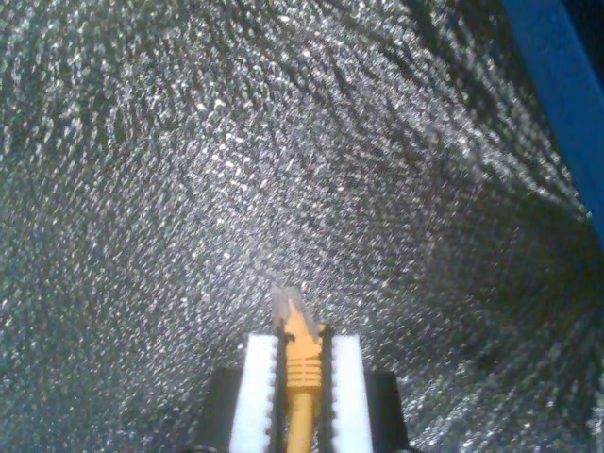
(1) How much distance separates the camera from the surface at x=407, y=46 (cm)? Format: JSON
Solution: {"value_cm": 41.0}
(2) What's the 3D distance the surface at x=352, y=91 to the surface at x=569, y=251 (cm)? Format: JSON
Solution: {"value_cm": 17.7}
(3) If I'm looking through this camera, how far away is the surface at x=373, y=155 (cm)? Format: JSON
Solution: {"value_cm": 38.4}
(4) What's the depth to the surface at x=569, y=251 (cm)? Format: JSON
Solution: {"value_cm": 37.0}
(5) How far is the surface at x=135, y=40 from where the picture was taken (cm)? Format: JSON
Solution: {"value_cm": 40.0}
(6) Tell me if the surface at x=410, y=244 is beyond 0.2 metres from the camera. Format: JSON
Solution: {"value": true}
